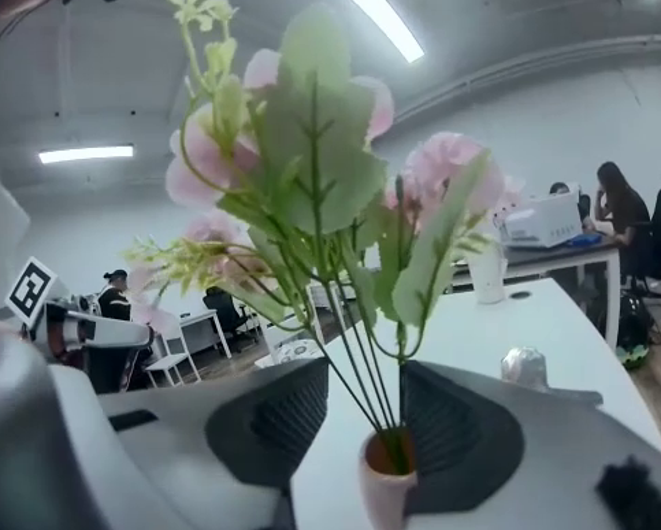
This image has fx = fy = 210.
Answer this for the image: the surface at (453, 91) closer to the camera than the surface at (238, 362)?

Yes

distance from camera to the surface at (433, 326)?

0.46 m

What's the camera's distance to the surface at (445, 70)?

2.00 m

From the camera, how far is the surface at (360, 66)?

2.18 m

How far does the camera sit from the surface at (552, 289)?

0.35 m

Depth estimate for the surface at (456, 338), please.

0.36 m

